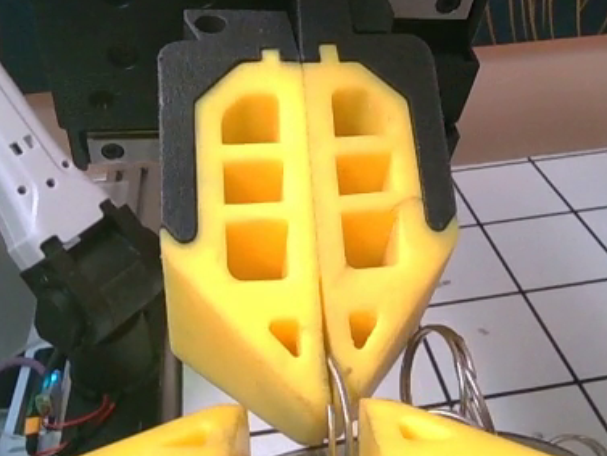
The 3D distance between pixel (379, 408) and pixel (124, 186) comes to 26.7 inches.
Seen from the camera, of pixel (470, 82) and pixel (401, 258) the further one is pixel (470, 82).
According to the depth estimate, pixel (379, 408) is 3.4 inches from the camera.
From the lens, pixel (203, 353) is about 4.4 inches away.
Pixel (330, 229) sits 4.2 inches from the camera.
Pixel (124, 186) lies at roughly 28.6 inches from the camera.
